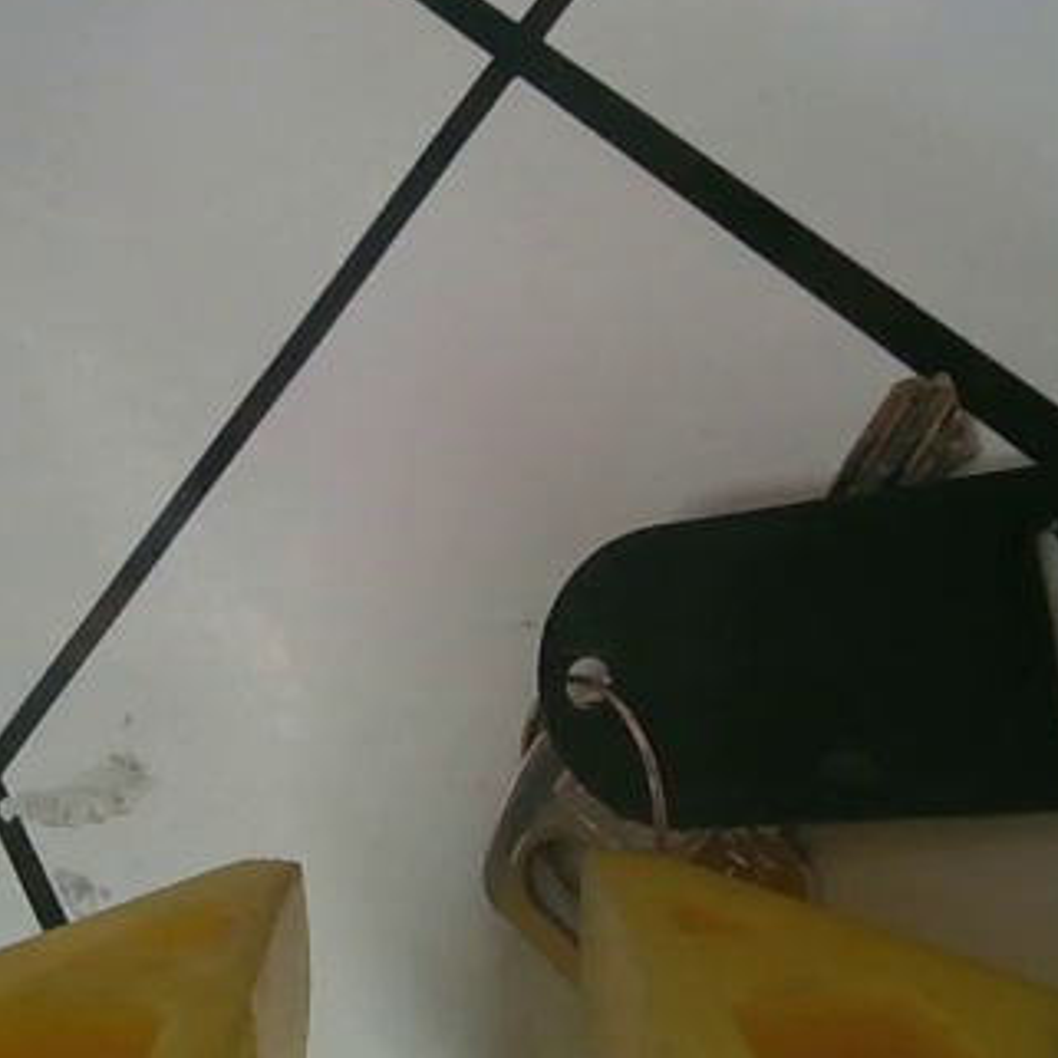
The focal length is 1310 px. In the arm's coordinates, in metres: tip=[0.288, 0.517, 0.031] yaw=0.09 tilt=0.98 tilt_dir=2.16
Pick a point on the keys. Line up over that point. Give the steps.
Keys: at (555, 832)
Going straight down, the gripper lands at: (539, 921)
Error right in the picture ~ 0.002 m
Error up in the picture ~ 0.006 m
Picture right, in the arm's axes = (cos(yaw), sin(yaw)) = (cos(0.09), sin(0.09)) = (0.996, 0.090)
Picture up, in the arm's axes = (-sin(yaw), cos(yaw)) = (-0.090, 0.996)
Move = error right * picture right + error up * picture up = 0.002 * (0.996, 0.090) + 0.006 * (-0.090, 0.996) = (0.001, 0.006) m
New position = tip + move = (0.288, 0.517) + (0.001, 0.006) = (0.289, 0.523) m
Distance to move = sqrt(0.001**2 + 0.006**2) = 0.006 m
Lined up before moving (within 0.02 m)? 0.006 < 0.02, so yes
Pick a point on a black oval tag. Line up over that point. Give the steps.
Black oval tag: at (914, 644)
Going straight down, the gripper lands at: (539, 921)
Error right in the picture ~ 0.033 m
Error up in the picture ~ 0.017 m
Picture right, in the arm's axes = (cos(yaw), sin(yaw)) = (cos(0.09), sin(0.09)) = (0.996, 0.090)
Picture up, in the arm's axes = (-sin(yaw), cos(yaw)) = (-0.090, 0.996)
Move = error right * picture right + error up * picture up = 0.033 * (0.996, 0.090) + 0.017 * (-0.090, 0.996) = (0.031, 0.020) m
New position = tip + move = (0.288, 0.517) + (0.031, 0.020) = (0.319, 0.537) m
Distance to move = sqrt(0.031**2 + 0.020**2) = 0.037 m
Lined up before moving (within 0.02 m)? 0.037 >= 0.02, so no
